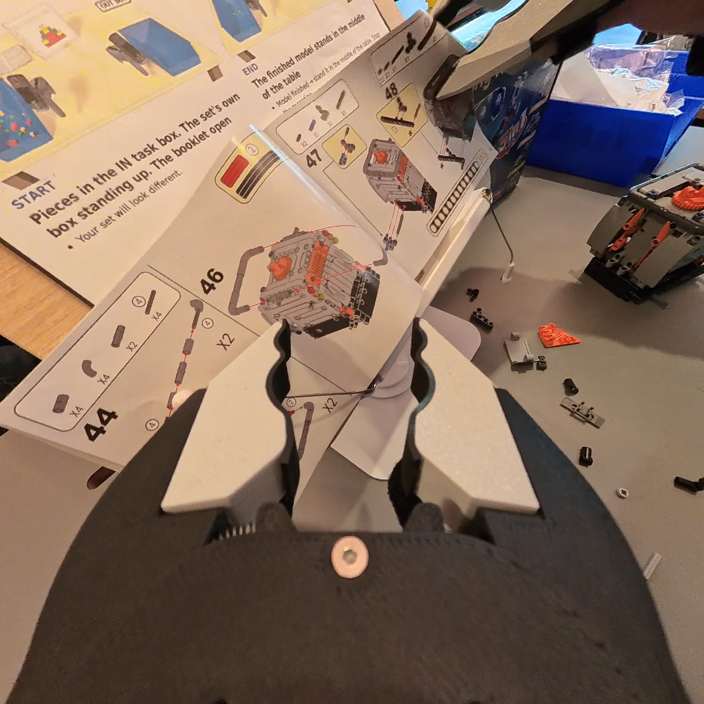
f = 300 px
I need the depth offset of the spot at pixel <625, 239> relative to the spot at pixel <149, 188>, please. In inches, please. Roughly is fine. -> Roughly 8 inches farther from the camera.
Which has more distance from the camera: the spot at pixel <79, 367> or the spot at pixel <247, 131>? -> That would be the spot at pixel <247, 131>.
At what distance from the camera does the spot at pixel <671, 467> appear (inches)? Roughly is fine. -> Approximately 11 inches.
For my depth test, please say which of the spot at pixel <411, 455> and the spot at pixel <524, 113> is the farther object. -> I'd go with the spot at pixel <524, 113>.
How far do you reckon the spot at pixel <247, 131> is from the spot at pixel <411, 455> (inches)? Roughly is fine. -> About 6 inches apart.
